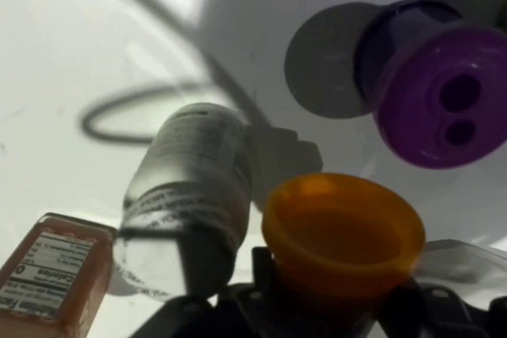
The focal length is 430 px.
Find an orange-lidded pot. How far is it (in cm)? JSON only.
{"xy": [343, 226], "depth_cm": 15.0}
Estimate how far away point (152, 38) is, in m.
0.181
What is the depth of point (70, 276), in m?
0.204
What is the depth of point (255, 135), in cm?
20.3
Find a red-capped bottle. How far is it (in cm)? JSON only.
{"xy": [29, 295], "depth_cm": 18.9}
